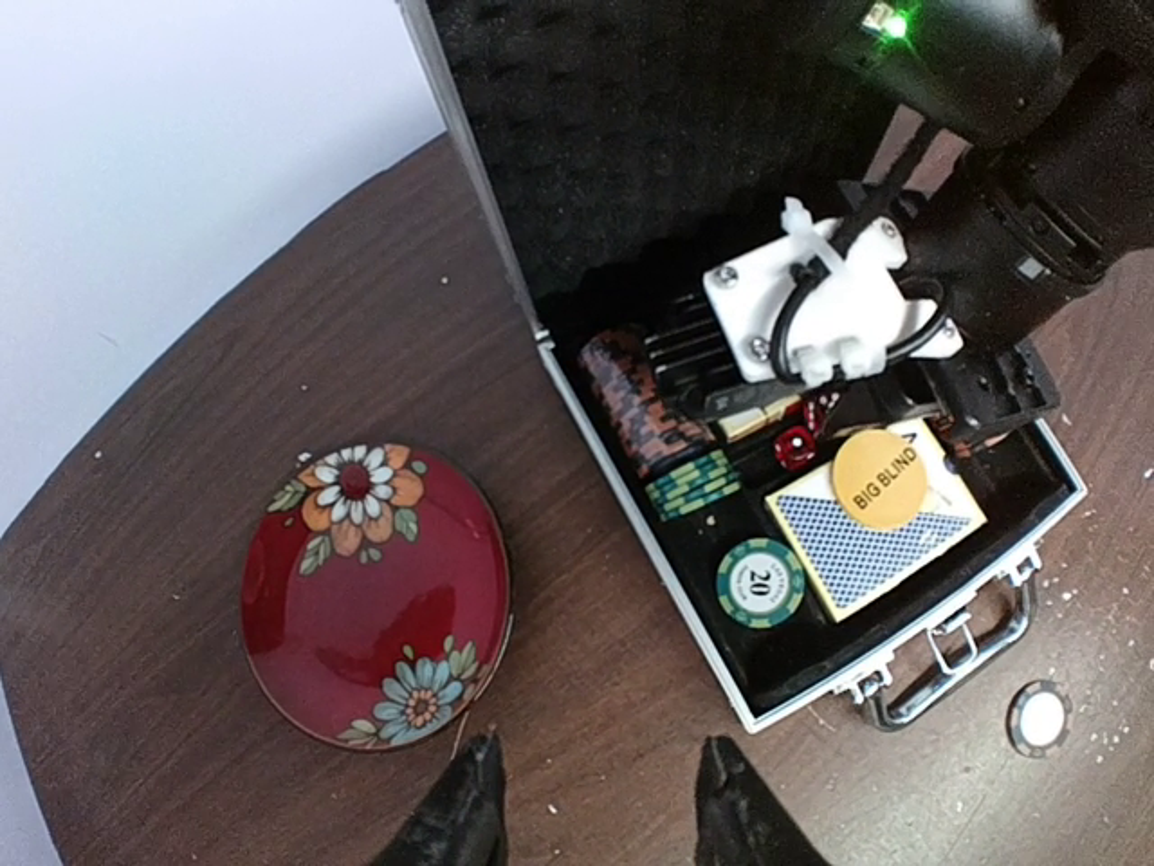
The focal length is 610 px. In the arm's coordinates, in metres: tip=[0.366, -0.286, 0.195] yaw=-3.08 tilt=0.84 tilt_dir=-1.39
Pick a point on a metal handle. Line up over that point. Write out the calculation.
Metal handle: at (956, 666)
Where the gripper would land: (653, 724)
Error right in the image: about 0.143 m
Error up in the image: about 0.014 m
Image right, in the arm's axes = (cos(yaw), sin(yaw)) = (cos(-3.08), sin(-3.08)) = (-0.998, -0.062)
Image up, in the arm's axes = (-sin(yaw), cos(yaw)) = (0.062, -0.998)
Move = error right * image right + error up * image up = 0.143 * (-0.998, -0.062) + 0.014 * (0.062, -0.998) = (-0.142, -0.023) m
Target = tip + move = (0.366, -0.286) + (-0.142, -0.023) = (0.224, -0.309) m
Length of the move = sqrt((-0.142)^2 + (-0.023)^2) = 0.144 m
Lined up before the move (within 0.02 m)? 0.144 >= 0.02, so no
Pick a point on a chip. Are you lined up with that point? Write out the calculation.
Chip: at (760, 572)
Where the gripper would land: (653, 724)
Error right in the image: about 0.049 m
Error up in the image: about 0.065 m
Image right, in the arm's axes = (cos(yaw), sin(yaw)) = (cos(-3.08), sin(-3.08)) = (-0.998, -0.062)
Image up, in the arm's axes = (-sin(yaw), cos(yaw)) = (0.062, -0.998)
Move = error right * image right + error up * image up = 0.049 * (-0.998, -0.062) + 0.065 * (0.062, -0.998) = (-0.045, -0.068) m
Target = tip + move = (0.366, -0.286) + (-0.045, -0.068) = (0.321, -0.354) m
Length of the move = sqrt((-0.045)^2 + (-0.068)^2) = 0.082 m
Lined up (within 0.02 m)? 0.082 >= 0.02, so no
